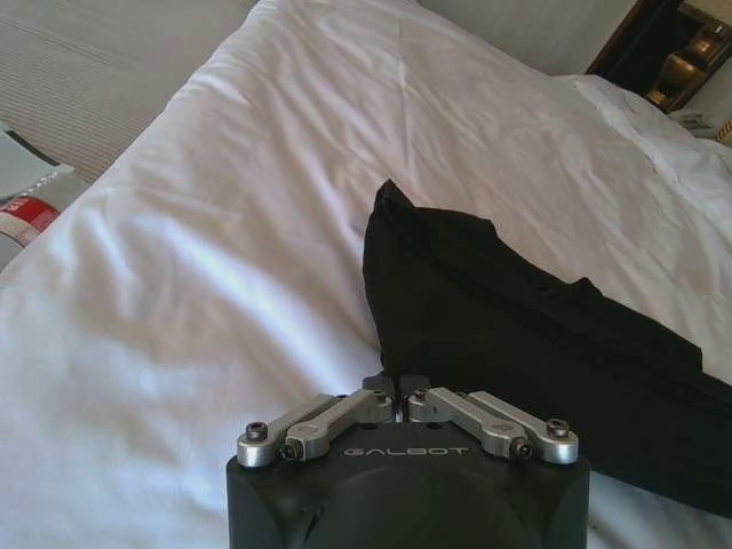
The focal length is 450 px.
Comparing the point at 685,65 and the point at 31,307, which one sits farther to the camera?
the point at 685,65

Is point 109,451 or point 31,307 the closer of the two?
point 109,451

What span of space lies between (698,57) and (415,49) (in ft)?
6.835

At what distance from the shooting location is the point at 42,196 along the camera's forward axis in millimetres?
446

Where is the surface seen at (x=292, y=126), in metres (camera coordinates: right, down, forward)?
(-0.094, -0.190, 0.555)

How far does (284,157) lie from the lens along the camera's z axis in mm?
493

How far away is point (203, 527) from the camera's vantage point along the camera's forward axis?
235 mm

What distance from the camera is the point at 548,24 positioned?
10.913 ft

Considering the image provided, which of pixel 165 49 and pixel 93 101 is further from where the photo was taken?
pixel 165 49

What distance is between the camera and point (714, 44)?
2.224 meters

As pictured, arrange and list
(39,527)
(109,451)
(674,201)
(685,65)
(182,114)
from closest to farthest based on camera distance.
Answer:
(39,527) < (109,451) < (182,114) < (674,201) < (685,65)

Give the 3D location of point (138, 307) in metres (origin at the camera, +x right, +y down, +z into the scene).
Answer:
(-0.151, 0.018, 0.296)

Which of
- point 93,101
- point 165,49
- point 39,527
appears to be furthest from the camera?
point 165,49

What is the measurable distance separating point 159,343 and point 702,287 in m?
0.849

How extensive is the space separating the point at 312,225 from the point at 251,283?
4.30 inches

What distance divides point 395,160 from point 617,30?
12.001 feet

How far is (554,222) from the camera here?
27.34 inches

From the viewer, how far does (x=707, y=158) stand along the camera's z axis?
1238mm

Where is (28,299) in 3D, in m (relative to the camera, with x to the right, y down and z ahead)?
(-0.210, 0.011, 0.275)

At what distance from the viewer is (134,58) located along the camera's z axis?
2.809 feet

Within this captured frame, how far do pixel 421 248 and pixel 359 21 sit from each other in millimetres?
809

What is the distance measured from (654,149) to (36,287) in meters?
1.484

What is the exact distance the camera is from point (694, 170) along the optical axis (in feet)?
3.891
